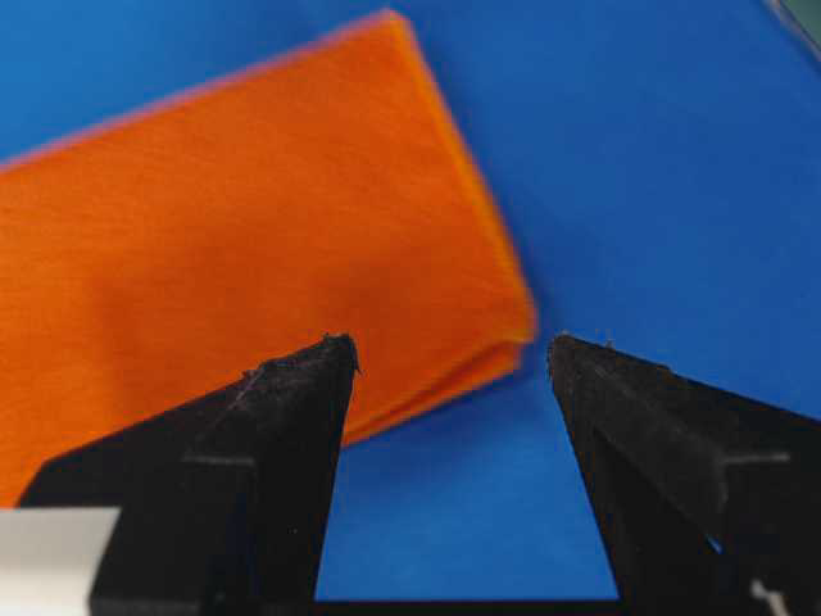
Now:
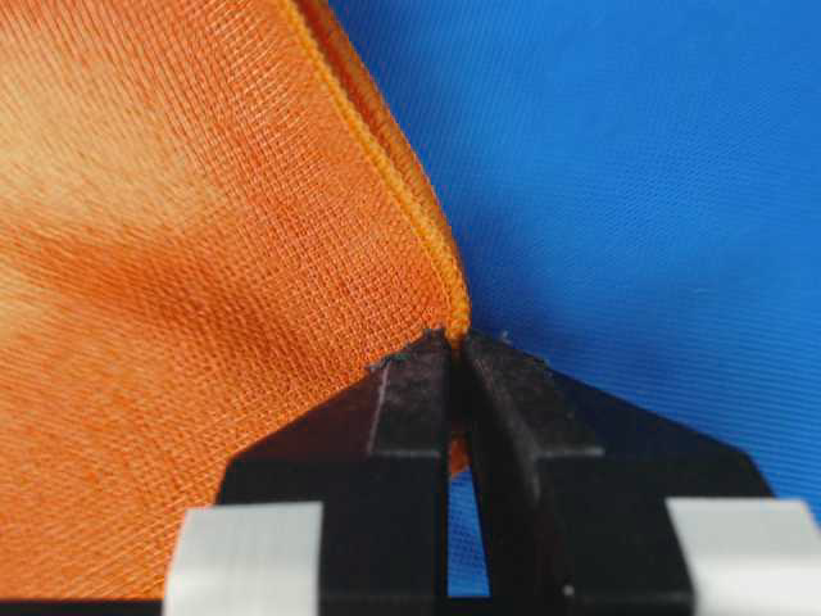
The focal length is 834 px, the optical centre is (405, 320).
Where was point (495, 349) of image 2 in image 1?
on the gripper
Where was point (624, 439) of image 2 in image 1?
on the gripper
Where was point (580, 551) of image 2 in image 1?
on the gripper
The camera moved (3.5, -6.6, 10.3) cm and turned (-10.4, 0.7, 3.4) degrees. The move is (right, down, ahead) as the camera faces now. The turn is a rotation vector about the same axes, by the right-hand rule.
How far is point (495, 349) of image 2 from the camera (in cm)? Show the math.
Same point in image 1: it moves with the camera, so can't triangulate
Depth by eye ~ 13.8 cm
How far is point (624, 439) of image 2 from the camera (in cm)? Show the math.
Same point in image 1: it moves with the camera, so can't triangulate
Depth by eye ~ 9.2 cm
